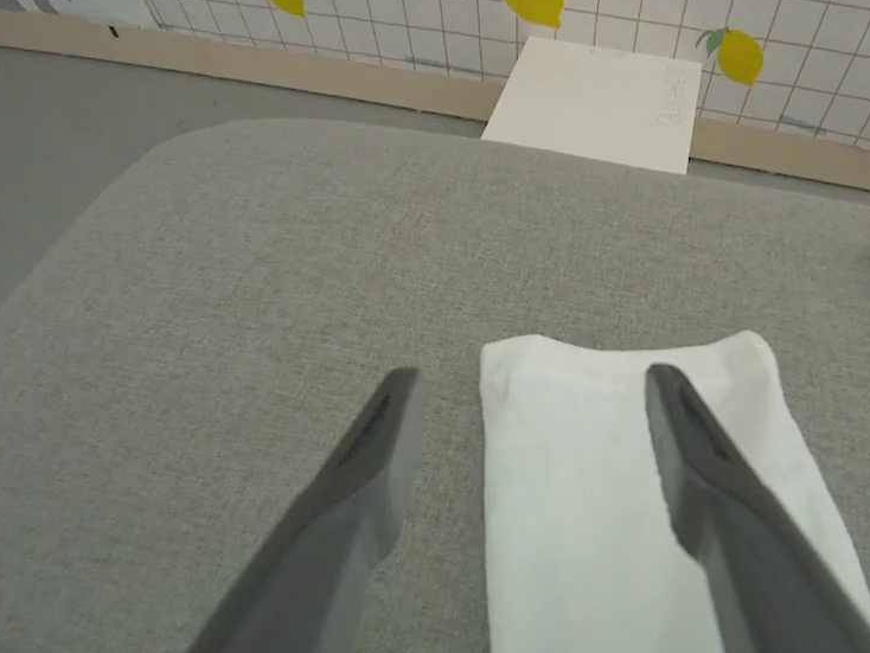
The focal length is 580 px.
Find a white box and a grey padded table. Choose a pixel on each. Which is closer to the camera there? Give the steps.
White box: pixel (601, 102), depth ~ 66.9 cm
Grey padded table: pixel (172, 351), depth ~ 22.8 cm
Comparison: 22.8 < 66.9
Answer: grey padded table
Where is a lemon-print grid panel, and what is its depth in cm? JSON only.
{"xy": [825, 20], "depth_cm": 63.2}
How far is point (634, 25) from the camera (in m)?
0.693
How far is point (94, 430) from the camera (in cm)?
20.9
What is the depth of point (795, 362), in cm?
21.7
